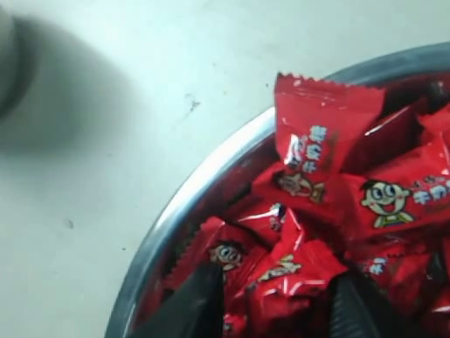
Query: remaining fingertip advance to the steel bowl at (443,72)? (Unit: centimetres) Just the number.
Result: 2.4
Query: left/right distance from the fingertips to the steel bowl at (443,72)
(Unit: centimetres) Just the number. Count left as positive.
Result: -4.8
